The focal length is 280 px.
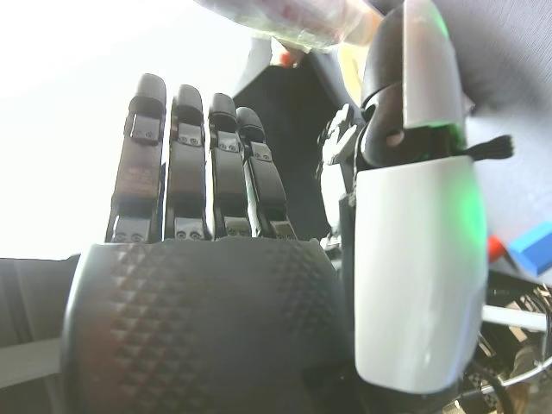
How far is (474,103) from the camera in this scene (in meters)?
0.204

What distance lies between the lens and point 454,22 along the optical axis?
16.7 centimetres

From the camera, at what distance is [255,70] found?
67.6cm
